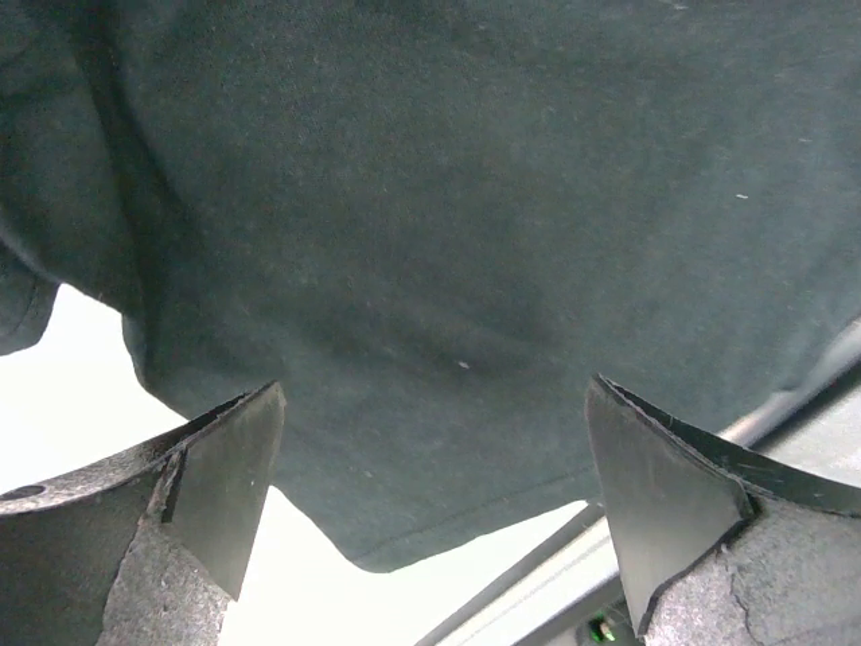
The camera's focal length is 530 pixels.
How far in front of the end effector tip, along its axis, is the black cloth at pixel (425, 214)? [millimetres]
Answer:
25 mm
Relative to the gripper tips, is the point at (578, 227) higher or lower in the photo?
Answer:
higher
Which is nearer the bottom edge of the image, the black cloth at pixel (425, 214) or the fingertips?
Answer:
the fingertips
